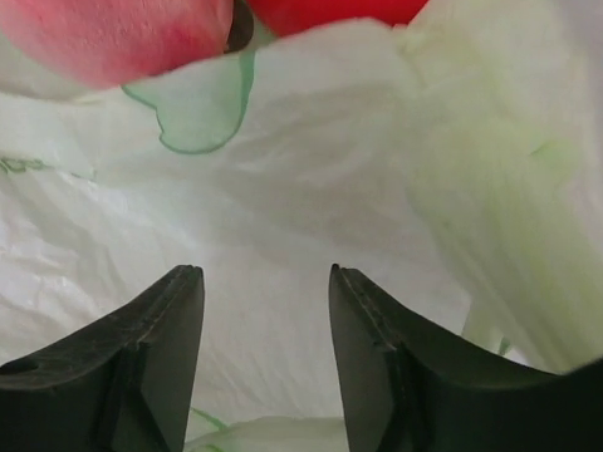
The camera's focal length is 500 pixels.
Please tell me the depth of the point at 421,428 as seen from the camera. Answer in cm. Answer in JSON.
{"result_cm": 7}

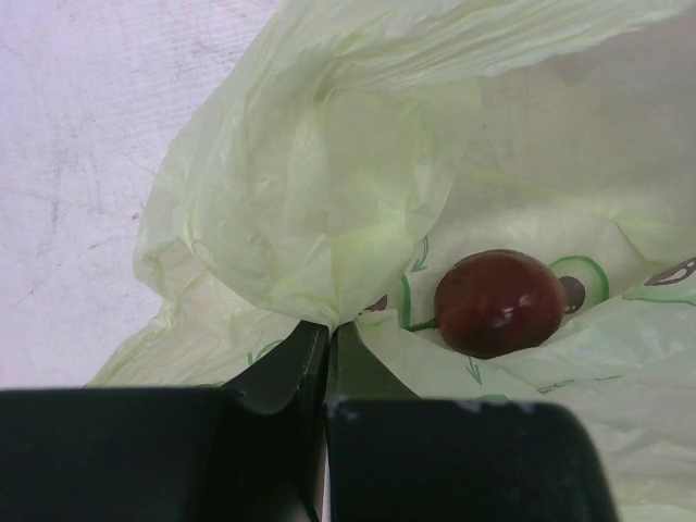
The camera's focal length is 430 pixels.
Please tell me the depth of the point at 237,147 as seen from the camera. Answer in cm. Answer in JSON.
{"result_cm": 10}

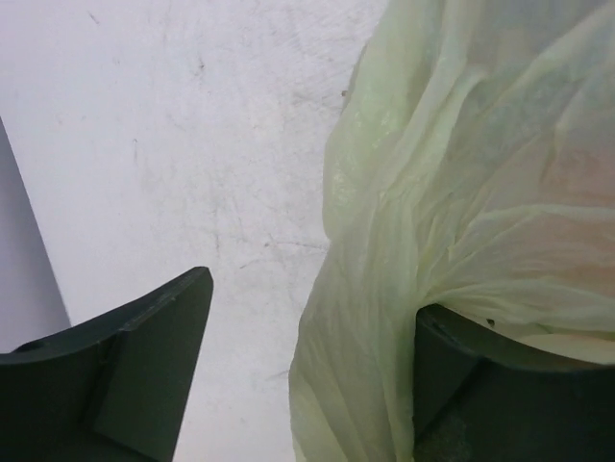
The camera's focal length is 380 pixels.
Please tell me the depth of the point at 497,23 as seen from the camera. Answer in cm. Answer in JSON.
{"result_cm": 19}

